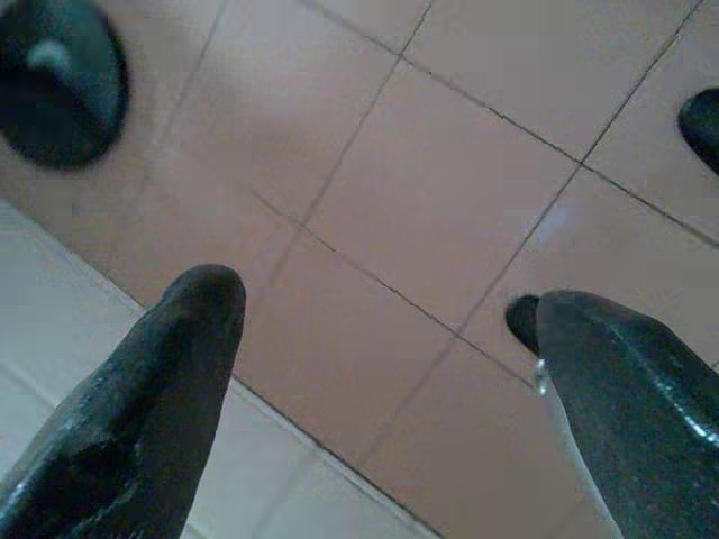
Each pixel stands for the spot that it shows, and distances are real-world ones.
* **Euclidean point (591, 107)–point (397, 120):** 248mm.
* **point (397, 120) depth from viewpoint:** 638mm.
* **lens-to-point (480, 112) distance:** 605mm.
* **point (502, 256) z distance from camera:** 623mm.
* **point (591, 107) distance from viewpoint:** 569mm.
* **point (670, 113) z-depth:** 547mm.
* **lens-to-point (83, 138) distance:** 832mm.
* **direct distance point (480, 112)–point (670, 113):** 223mm.
